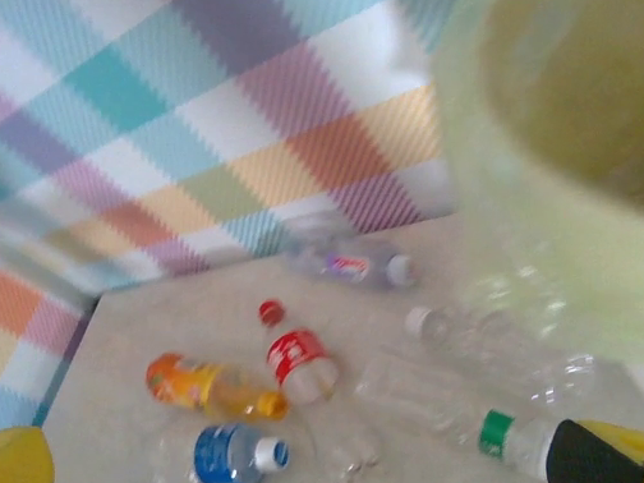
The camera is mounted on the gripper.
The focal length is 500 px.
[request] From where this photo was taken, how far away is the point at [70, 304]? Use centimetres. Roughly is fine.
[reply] ~93 cm
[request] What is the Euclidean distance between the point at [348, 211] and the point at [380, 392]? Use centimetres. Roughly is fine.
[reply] ~25 cm
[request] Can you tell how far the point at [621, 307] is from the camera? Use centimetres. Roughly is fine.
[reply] ~17 cm
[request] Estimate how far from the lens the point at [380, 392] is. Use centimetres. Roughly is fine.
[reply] ~44 cm
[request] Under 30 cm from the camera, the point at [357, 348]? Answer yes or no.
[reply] No
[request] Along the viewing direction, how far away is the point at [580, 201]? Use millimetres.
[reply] ~153 mm
